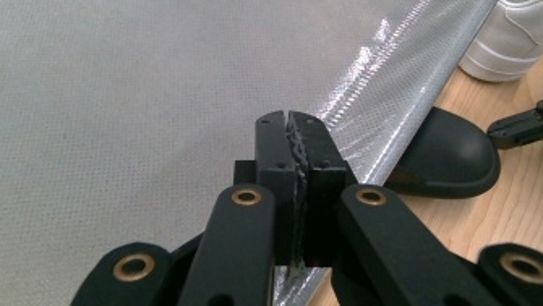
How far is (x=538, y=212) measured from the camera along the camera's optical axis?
0.342 m

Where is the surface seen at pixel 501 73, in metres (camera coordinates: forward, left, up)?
(0.385, -0.245, 0.085)

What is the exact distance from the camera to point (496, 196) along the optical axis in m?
0.343

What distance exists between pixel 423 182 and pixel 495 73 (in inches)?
7.29

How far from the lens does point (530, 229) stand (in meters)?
0.333

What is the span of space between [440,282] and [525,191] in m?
0.368

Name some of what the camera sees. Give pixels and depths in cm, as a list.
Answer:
- angled slipper [446,157]: 30.3 cm

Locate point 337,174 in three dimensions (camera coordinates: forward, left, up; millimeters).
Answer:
(82, -15, -5)

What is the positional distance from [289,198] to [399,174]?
0.768ft

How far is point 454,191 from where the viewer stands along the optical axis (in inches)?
11.60

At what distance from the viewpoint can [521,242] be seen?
0.327 meters

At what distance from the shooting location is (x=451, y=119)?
12.67 inches

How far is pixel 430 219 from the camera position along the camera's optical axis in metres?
0.322

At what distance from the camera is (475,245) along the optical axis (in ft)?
1.043

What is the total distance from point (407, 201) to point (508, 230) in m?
0.093
